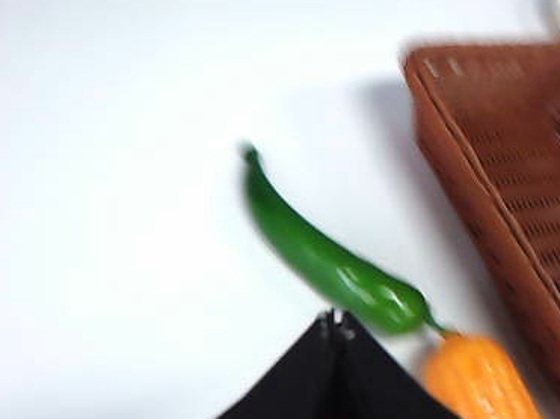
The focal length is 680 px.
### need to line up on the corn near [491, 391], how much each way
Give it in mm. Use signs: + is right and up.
(+75, -133)

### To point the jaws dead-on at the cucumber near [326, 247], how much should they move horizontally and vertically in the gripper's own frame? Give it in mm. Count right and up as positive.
(-5, -92)

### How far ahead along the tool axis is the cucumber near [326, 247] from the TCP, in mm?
240

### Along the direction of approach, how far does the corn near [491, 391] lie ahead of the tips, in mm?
164

